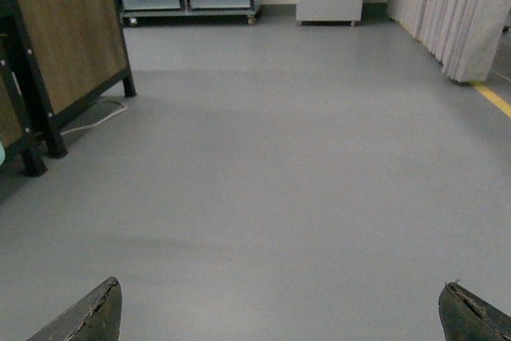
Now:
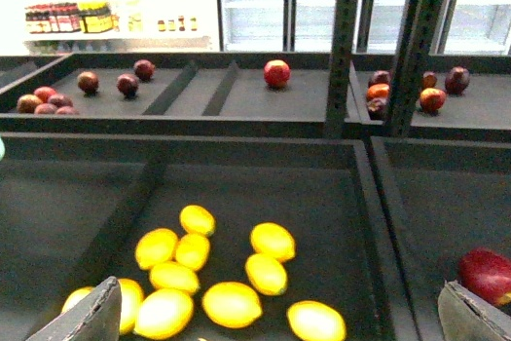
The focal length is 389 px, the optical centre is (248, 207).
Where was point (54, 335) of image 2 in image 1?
on the gripper
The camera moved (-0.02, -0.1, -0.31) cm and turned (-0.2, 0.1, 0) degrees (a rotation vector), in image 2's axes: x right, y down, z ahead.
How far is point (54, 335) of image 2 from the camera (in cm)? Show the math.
In image 1: it moves with the camera, so can't triangulate
Depth by eye ≈ 7.5 cm
